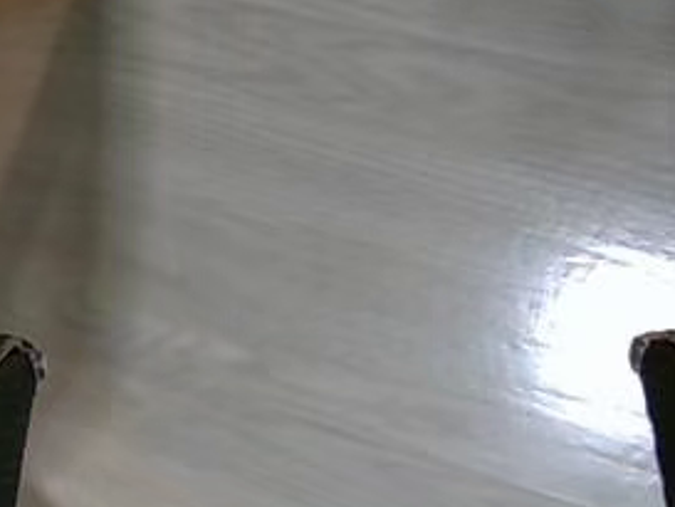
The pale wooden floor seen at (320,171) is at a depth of 51.0 cm.
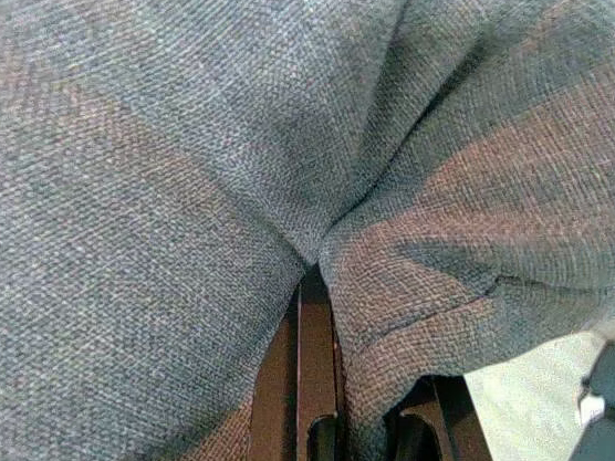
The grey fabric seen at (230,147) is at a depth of 7.2 cm.
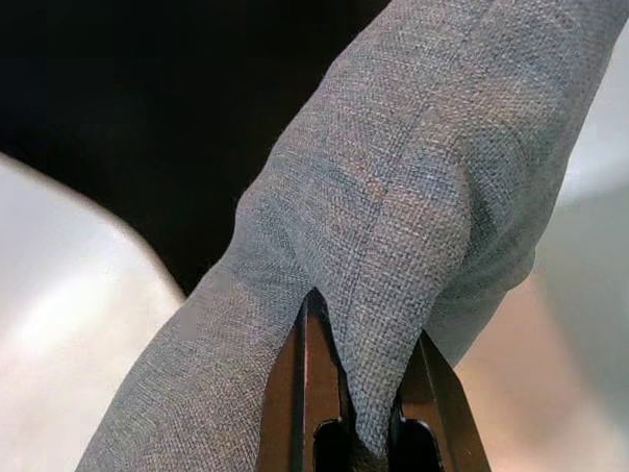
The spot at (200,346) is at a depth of 11.8 cm.
